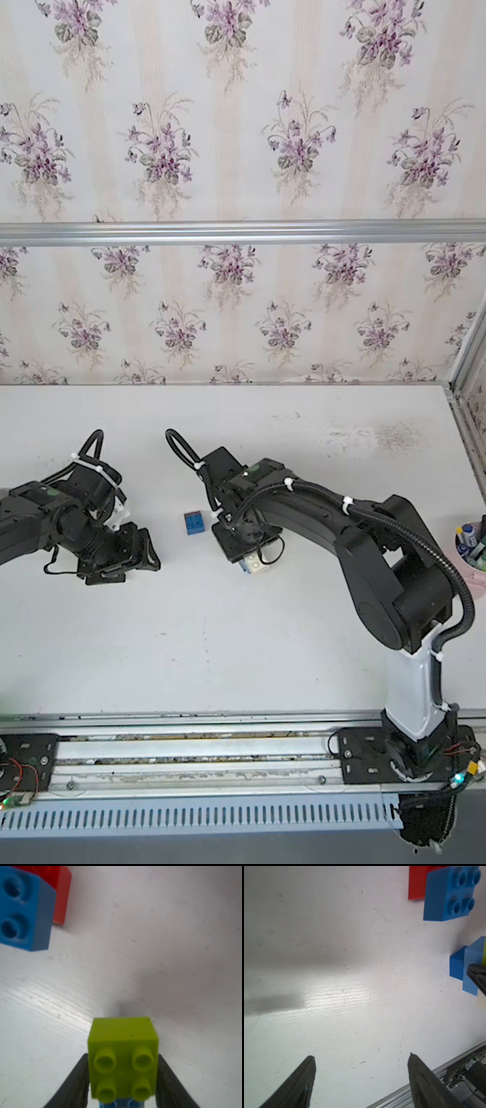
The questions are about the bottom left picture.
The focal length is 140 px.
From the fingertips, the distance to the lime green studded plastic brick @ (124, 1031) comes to 3.6 centimetres.
